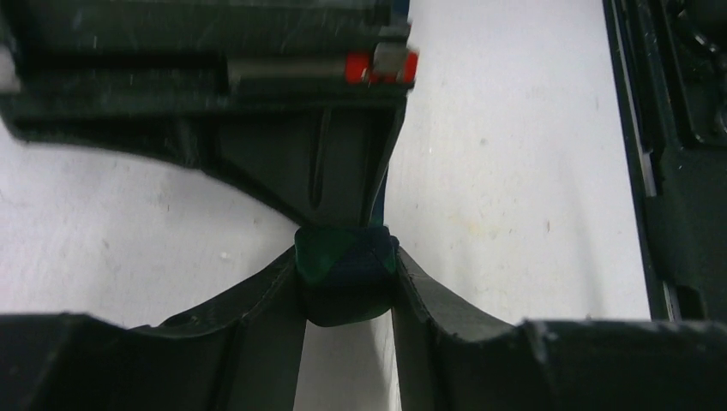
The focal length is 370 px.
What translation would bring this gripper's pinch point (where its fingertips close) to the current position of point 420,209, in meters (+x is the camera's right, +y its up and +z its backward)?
(0.035, 0.017, -0.040)

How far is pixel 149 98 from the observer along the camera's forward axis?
85mm

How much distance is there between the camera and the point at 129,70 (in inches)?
3.23

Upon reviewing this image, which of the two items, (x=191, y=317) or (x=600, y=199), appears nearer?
(x=191, y=317)

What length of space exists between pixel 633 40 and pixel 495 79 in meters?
0.122

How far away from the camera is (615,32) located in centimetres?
25.8

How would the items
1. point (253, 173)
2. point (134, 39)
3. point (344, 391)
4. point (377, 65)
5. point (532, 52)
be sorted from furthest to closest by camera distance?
point (532, 52)
point (344, 391)
point (253, 173)
point (377, 65)
point (134, 39)

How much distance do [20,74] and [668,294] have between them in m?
0.278

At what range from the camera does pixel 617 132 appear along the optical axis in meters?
0.229

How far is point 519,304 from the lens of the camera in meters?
0.182

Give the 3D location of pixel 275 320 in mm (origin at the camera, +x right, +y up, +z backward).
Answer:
(-21, -27, -92)

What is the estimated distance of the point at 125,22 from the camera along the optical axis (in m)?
0.072

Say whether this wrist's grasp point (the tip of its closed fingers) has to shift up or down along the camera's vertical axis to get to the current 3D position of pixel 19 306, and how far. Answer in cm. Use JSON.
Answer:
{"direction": "down", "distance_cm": 2.2}

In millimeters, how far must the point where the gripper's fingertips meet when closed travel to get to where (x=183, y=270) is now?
74

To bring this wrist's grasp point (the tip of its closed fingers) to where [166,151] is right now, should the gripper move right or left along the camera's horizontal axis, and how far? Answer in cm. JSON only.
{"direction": "left", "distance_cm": 4.8}

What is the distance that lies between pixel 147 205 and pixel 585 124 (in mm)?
248

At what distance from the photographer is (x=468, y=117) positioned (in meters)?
0.213

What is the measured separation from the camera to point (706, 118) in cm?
24.1

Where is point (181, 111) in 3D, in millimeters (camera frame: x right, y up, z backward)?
(-44, 24, -90)

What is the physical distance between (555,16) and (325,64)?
0.773 feet

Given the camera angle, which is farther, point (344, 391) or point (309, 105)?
point (344, 391)

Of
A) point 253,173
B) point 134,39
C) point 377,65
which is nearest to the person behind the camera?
point 134,39

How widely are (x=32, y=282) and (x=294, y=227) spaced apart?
0.355ft

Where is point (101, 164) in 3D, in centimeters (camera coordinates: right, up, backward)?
(-12.0, 2.1, -16.9)

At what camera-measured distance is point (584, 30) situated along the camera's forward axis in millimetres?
254

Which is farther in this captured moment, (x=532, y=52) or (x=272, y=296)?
(x=532, y=52)

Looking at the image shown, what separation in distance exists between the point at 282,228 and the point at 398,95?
94 millimetres
